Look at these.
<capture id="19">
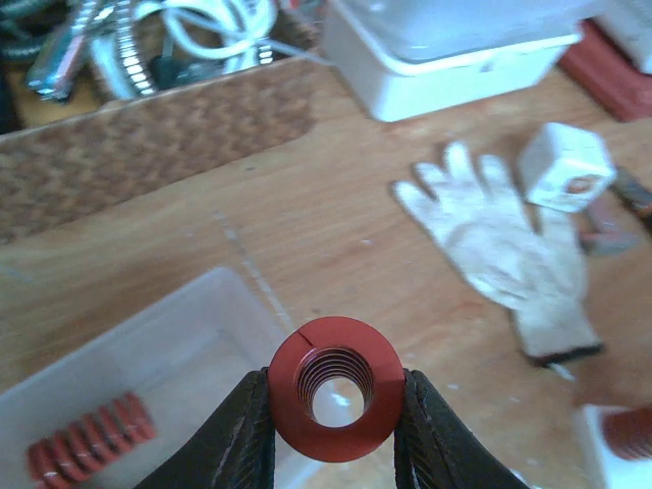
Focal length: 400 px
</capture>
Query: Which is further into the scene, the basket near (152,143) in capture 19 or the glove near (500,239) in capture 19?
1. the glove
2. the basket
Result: 1. the glove
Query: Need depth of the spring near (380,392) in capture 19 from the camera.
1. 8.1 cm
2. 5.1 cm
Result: 1. 8.1 cm
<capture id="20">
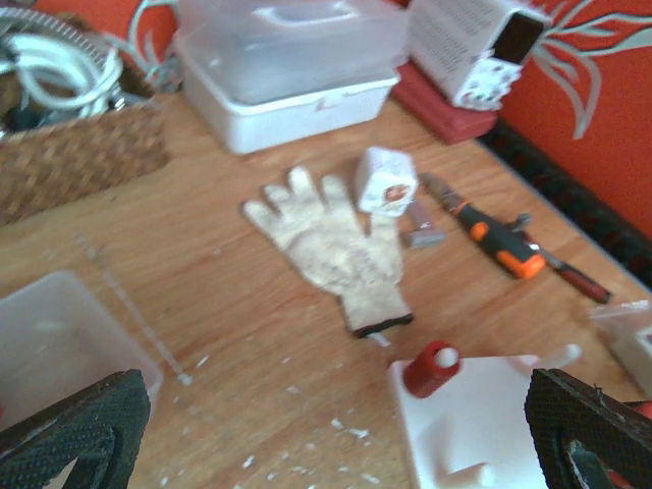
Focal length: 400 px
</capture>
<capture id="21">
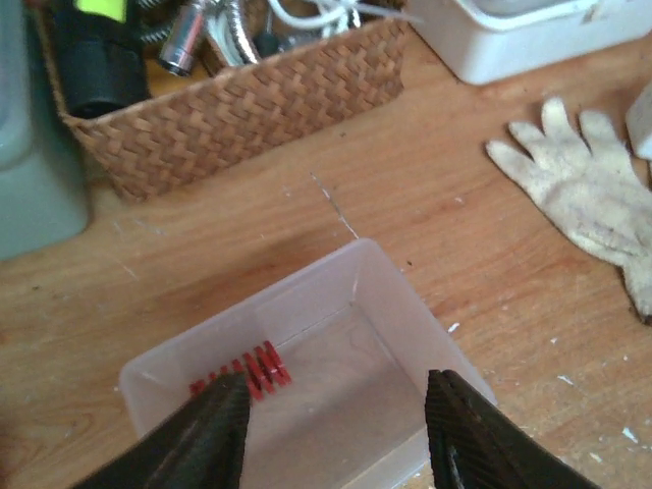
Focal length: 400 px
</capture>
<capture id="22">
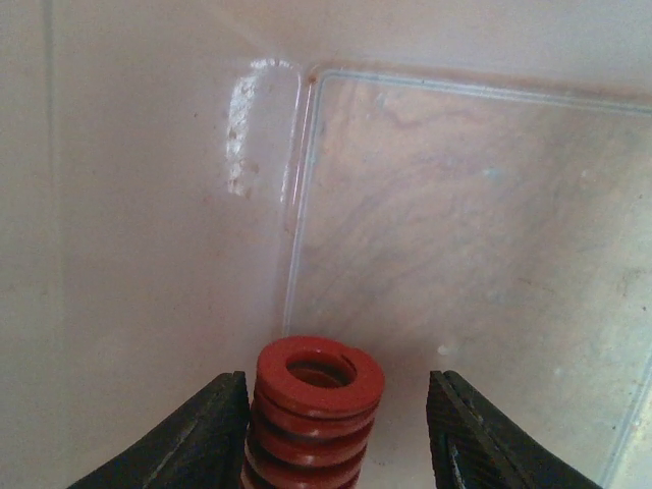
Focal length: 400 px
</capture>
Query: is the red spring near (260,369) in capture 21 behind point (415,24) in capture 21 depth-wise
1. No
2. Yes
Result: 1. No
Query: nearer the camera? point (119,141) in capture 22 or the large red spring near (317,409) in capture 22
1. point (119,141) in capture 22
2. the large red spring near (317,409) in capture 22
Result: 2. the large red spring near (317,409) in capture 22
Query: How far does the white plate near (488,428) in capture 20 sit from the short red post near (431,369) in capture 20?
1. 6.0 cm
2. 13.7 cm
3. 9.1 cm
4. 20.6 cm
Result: 3. 9.1 cm
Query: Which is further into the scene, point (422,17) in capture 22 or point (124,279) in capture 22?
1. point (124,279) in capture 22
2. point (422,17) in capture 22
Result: 1. point (124,279) in capture 22
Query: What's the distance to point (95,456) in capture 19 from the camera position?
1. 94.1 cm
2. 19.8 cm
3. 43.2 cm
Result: 2. 19.8 cm
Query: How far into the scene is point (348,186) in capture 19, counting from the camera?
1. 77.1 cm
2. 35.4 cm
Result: 2. 35.4 cm
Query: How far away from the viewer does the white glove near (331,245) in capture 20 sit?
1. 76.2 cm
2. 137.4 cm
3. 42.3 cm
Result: 3. 42.3 cm
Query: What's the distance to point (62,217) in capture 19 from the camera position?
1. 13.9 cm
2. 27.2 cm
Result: 2. 27.2 cm
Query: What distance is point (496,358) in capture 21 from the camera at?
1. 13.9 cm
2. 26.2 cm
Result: 2. 26.2 cm
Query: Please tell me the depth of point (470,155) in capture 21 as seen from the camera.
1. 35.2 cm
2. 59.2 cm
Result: 1. 35.2 cm
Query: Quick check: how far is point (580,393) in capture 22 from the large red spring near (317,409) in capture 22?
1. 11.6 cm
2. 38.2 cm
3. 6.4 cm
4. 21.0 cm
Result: 3. 6.4 cm
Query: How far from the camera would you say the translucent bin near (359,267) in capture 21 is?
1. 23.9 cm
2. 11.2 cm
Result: 1. 23.9 cm
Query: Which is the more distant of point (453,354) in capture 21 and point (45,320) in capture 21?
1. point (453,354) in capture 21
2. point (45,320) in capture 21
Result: 2. point (45,320) in capture 21
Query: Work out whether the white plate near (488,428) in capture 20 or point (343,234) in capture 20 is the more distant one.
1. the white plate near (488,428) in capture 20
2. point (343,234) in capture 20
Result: 2. point (343,234) in capture 20
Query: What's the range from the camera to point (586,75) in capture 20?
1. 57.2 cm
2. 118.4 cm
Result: 1. 57.2 cm
